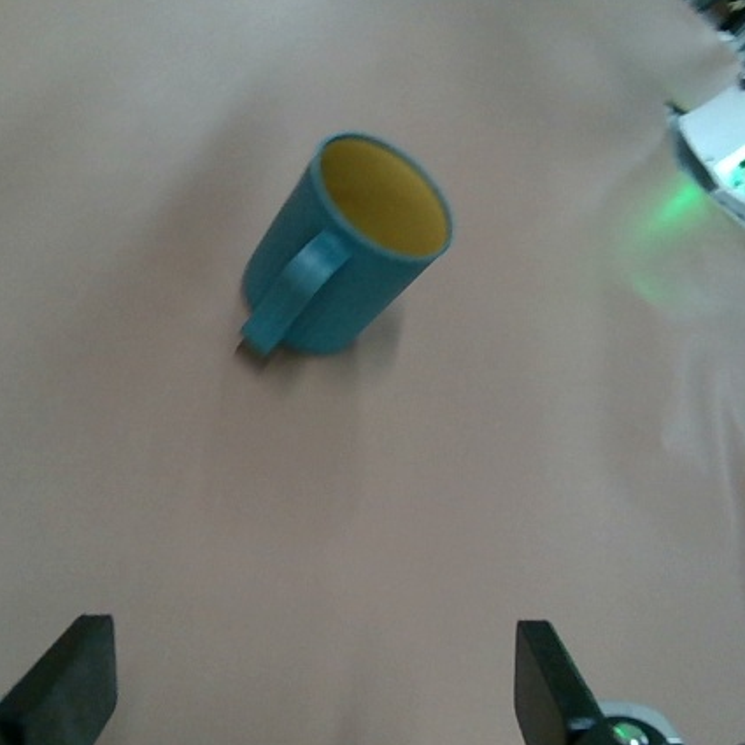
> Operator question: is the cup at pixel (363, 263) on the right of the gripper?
yep
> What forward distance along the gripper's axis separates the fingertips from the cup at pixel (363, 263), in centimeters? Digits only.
16.1
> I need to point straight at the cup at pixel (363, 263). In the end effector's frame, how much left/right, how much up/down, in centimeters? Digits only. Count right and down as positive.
(1.2, -10.0)
